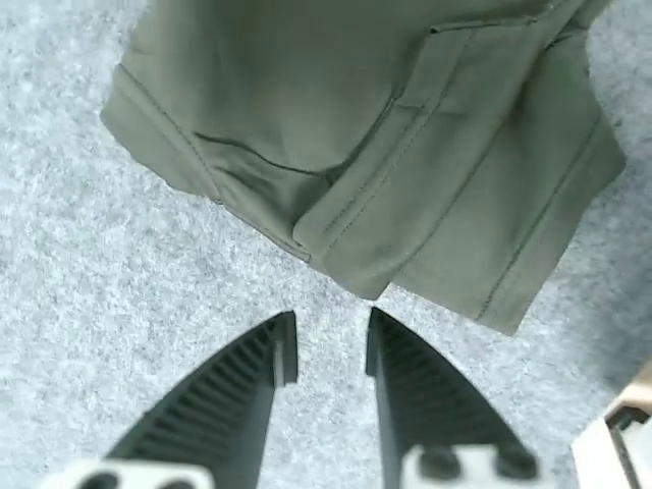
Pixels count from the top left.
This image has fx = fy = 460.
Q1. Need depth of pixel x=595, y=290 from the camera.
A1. 211 mm

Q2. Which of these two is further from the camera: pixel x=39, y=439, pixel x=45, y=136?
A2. Pixel x=39, y=439

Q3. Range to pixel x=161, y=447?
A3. 81 mm

